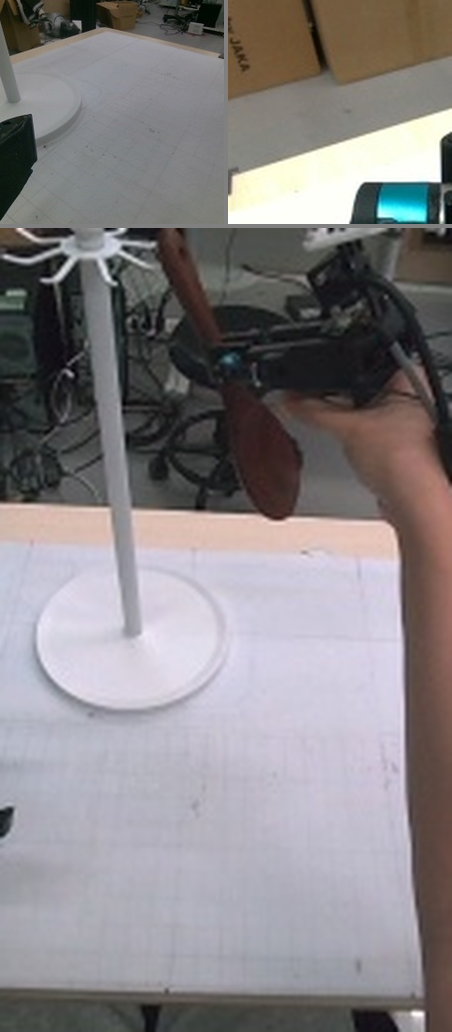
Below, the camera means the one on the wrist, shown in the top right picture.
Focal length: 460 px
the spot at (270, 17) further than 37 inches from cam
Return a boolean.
true
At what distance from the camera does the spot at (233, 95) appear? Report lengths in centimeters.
215.3
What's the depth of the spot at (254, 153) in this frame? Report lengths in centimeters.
183.1
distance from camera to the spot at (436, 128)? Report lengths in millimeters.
702
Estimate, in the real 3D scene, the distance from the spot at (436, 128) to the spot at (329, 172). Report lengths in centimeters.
17.5
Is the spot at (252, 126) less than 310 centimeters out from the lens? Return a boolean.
true
